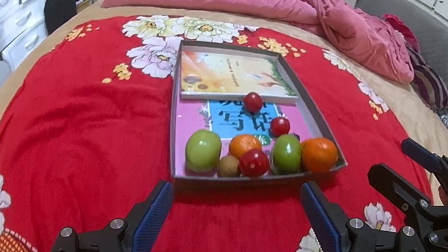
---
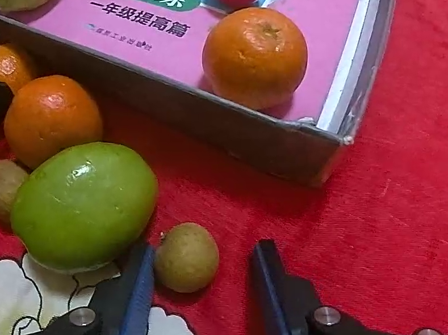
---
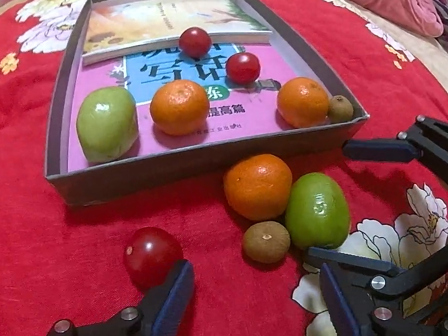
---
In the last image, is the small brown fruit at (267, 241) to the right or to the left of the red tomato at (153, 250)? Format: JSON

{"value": "right"}

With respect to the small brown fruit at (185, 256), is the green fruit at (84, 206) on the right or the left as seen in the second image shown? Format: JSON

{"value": "left"}

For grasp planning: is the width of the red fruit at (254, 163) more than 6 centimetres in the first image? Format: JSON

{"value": false}

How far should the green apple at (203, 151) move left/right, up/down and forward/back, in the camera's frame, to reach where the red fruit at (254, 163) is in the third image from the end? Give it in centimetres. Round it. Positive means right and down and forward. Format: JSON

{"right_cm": 5, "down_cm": 1, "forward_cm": 0}

